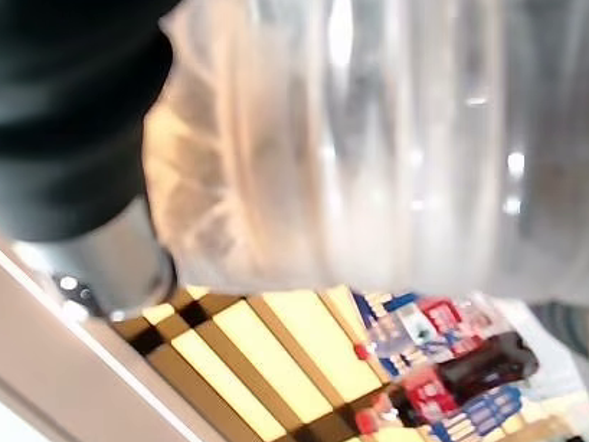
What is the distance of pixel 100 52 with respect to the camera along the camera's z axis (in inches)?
3.64

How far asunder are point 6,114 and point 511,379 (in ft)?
2.30

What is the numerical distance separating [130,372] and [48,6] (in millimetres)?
990

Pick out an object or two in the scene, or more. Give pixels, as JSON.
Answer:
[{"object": "bottle", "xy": [428, 121]}]

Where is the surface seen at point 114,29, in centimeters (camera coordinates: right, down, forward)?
(-3.8, -4.1, 9.1)

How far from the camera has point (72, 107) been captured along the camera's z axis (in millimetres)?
98

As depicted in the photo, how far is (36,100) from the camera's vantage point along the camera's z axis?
9.2cm

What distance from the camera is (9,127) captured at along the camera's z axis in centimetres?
9.6

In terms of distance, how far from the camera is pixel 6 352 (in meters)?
0.81

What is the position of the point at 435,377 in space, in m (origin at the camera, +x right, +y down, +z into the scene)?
(0.181, 0.205, 0.649)

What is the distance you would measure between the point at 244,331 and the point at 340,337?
0.698 ft

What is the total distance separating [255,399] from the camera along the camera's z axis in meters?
1.07

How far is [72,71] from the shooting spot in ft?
0.30

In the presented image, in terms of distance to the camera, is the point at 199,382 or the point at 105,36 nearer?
the point at 105,36

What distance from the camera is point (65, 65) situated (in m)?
0.09

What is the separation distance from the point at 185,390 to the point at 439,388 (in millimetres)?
615
